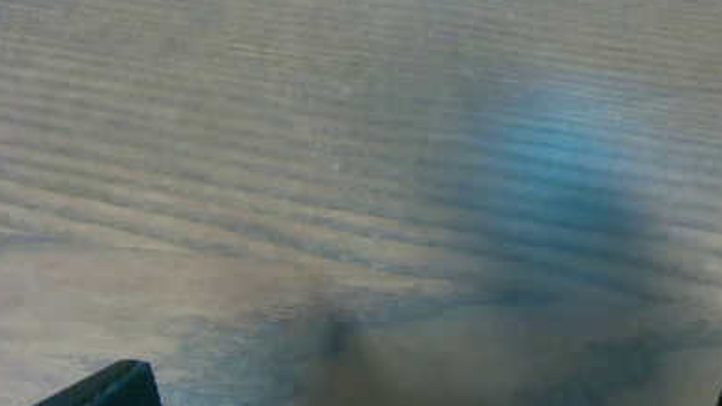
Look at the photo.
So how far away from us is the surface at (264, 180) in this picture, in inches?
8.1 inches
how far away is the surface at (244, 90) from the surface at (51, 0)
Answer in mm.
89 millimeters
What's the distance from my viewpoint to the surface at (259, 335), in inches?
7.2 inches
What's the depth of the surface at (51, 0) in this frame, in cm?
24.4 centimeters
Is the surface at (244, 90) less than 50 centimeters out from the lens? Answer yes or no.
yes
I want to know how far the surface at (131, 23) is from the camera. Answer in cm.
23.8 centimeters
